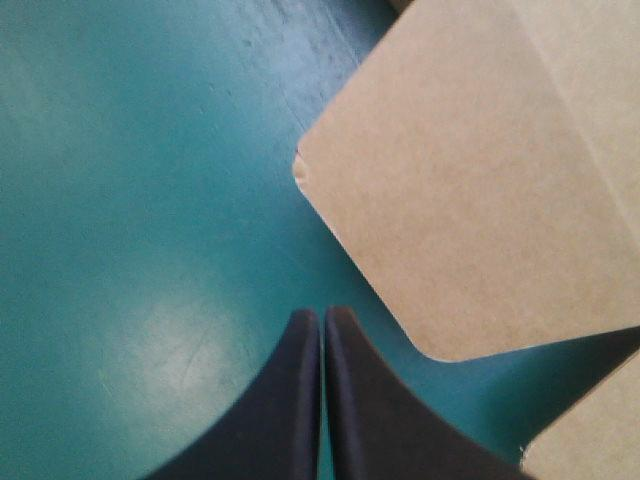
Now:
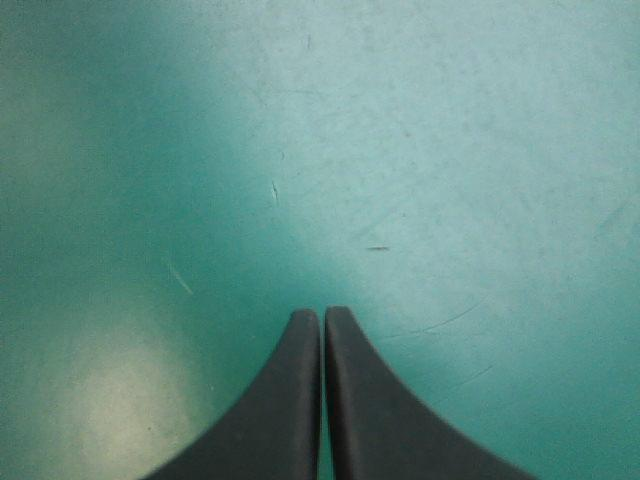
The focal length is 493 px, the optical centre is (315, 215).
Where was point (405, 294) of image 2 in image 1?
hidden
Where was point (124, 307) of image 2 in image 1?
hidden
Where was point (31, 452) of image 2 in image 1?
out of view
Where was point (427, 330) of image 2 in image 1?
hidden
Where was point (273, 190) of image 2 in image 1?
hidden
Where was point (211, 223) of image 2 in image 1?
hidden
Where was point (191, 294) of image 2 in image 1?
hidden
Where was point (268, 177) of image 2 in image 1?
hidden
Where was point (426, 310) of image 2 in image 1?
hidden
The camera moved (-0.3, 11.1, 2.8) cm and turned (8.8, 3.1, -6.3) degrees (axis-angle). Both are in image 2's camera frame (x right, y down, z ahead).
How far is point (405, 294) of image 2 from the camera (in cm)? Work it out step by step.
Match in image 1: hidden, so can't triangulate
Depth ≈ 19.9 cm
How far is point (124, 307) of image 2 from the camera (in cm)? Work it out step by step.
Match in image 1: hidden, so can't triangulate
Depth ≈ 19.9 cm
